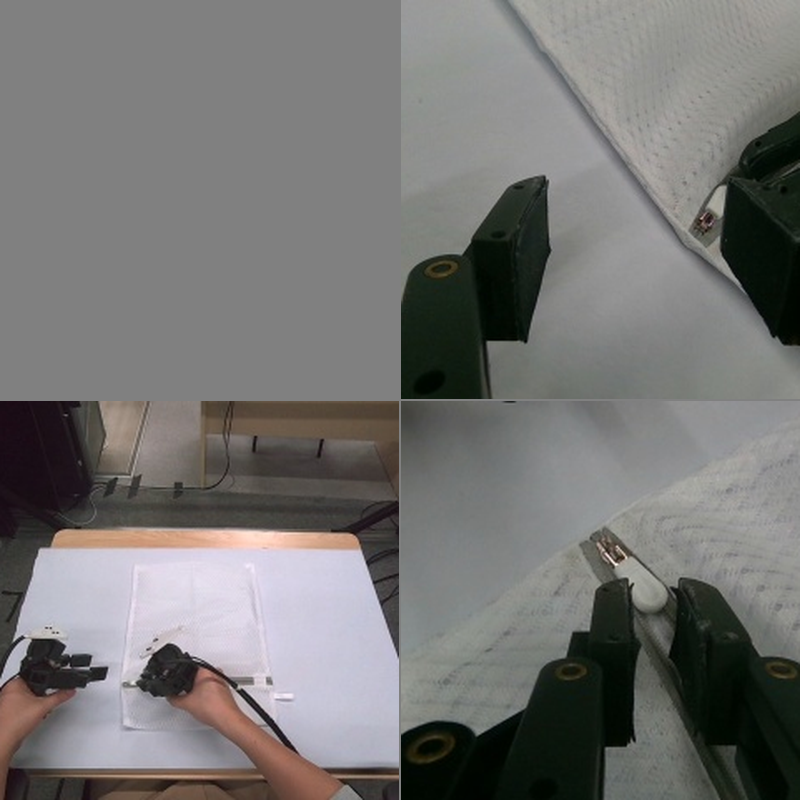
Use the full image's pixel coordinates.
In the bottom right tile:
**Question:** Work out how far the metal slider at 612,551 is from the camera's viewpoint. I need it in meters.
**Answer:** 0.127 meters

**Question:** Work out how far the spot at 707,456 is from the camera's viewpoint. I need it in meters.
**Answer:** 0.134 meters

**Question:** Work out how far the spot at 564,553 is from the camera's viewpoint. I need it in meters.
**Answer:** 0.134 meters

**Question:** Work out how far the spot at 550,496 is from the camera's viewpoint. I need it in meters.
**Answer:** 0.146 meters

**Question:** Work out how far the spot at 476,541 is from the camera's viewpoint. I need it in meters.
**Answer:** 0.147 meters

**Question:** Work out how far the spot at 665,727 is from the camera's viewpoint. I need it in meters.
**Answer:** 0.087 meters

